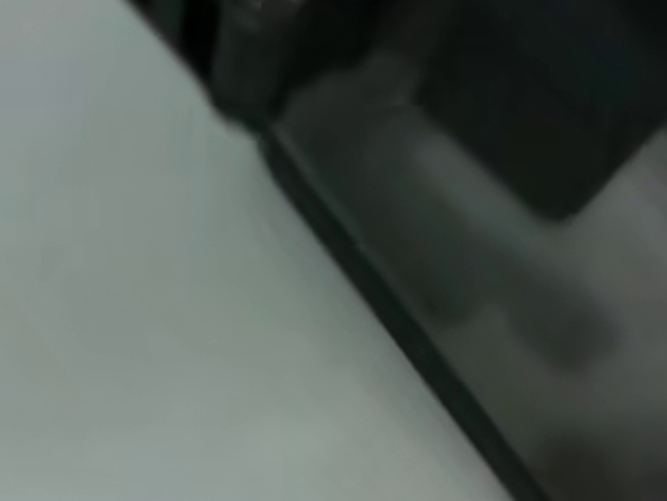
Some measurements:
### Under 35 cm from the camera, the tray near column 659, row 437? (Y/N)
Y.

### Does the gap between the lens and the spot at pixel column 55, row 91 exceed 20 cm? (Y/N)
Y.

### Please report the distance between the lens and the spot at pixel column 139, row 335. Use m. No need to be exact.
0.26

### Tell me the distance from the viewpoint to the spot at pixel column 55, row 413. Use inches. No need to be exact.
10

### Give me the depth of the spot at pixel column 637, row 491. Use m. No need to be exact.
0.26

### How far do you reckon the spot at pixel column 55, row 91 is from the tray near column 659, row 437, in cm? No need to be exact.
14

